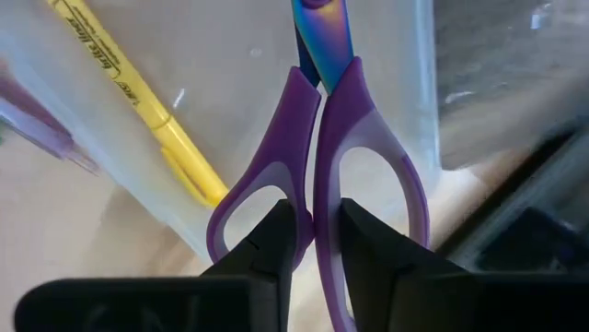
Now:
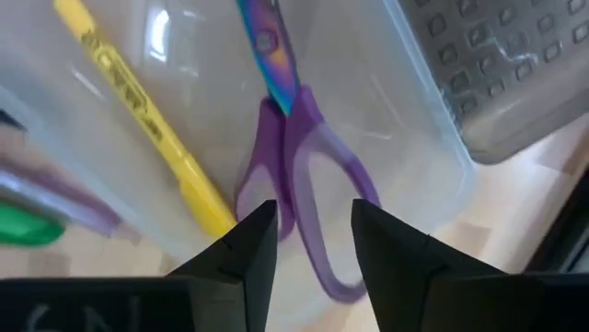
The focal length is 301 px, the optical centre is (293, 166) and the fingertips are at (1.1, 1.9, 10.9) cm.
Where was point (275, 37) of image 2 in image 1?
out of view
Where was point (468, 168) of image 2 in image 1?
[434, 171]
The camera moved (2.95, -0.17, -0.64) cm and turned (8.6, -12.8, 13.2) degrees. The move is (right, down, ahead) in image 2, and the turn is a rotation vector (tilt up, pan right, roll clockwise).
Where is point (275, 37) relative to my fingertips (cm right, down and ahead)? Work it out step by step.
In image 1: out of view, so can't triangulate
Depth: about 13.0 cm
Right of the camera = (x - centre x) * depth / focal length = (275 - 293) * 13.0 / 301 = -0.8 cm
Down from the camera = (y - centre y) * depth / focal length = (37 - 166) * 13.0 / 301 = -5.6 cm
Offset = (right, down, depth) - fingertips = (-0.8, -5.6, 13.0) - (1.1, 1.9, 10.9) = (-1.9, -7.5, 2.1) cm
Between the fingers? no
